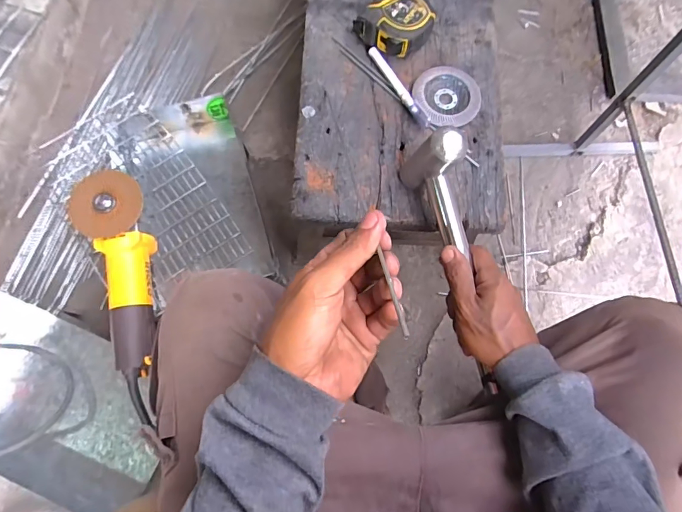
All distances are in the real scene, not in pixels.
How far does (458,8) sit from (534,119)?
19.31 inches

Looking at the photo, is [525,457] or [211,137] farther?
[211,137]

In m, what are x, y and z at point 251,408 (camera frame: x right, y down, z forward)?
(-0.053, 0.091, 0.252)

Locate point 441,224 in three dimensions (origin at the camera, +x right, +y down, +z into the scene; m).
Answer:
(0.104, -0.032, 0.418)

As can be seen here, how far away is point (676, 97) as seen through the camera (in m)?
0.901

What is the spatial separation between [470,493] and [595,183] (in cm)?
79.8

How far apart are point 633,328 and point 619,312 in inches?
0.75

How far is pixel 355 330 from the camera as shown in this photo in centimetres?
29.6

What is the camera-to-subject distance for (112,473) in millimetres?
701

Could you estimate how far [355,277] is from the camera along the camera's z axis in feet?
1.008

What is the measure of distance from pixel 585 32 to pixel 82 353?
1281mm

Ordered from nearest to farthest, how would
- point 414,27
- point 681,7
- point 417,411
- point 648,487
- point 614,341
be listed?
point 648,487 → point 614,341 → point 414,27 → point 417,411 → point 681,7

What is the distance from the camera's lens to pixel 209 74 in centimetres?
99.8

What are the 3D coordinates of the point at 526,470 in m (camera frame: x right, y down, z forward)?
(0.149, 0.172, 0.321)

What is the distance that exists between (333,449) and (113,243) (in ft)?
1.494

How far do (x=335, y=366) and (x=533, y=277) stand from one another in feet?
2.285

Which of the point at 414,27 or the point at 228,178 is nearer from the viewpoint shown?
the point at 414,27

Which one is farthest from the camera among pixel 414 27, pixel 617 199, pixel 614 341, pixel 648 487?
pixel 617 199

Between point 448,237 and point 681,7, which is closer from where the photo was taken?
point 448,237

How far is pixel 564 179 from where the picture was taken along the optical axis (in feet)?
2.943

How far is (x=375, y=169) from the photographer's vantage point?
47.9 cm

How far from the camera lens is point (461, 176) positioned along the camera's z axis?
47.6 centimetres

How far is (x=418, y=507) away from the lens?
1.225 ft
